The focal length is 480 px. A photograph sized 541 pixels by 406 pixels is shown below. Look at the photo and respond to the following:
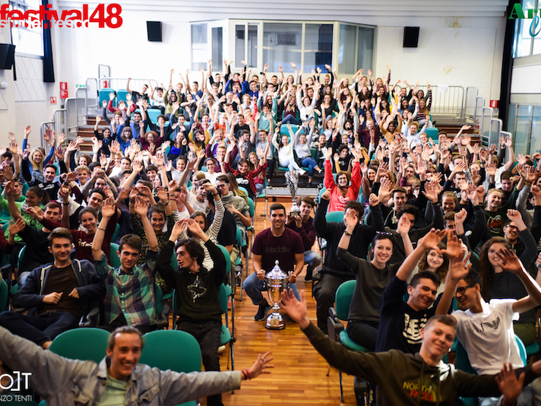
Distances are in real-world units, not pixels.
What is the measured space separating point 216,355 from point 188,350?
52 centimetres

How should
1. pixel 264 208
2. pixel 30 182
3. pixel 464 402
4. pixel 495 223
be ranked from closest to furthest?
1. pixel 464 402
2. pixel 495 223
3. pixel 30 182
4. pixel 264 208

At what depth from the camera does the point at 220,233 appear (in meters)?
4.58

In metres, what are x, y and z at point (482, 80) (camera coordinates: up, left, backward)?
(3.48, -6.03, -13.56)

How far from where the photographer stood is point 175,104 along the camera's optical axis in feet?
32.3

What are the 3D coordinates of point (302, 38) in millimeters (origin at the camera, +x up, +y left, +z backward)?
(4488, -882, -13113)

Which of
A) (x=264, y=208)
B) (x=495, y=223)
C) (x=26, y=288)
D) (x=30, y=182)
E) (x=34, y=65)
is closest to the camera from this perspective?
(x=26, y=288)

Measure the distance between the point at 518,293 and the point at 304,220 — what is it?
2.18 metres

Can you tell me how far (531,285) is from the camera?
264 centimetres

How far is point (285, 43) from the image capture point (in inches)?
518

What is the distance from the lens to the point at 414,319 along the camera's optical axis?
9.02ft

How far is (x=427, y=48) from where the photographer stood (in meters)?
13.6

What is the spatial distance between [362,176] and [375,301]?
3.35 m

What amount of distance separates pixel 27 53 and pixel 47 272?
10247mm

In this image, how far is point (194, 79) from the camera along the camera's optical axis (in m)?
13.9

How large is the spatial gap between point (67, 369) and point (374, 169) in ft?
14.9

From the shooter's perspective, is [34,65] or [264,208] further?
[34,65]

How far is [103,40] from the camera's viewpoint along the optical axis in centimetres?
1373

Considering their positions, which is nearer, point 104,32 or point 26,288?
point 26,288

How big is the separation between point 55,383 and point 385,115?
27.2 feet

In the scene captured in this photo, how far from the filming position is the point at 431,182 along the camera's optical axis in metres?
4.26

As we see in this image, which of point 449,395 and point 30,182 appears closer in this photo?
point 449,395

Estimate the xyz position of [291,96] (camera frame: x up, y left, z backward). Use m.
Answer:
(2.30, -0.46, -10.45)
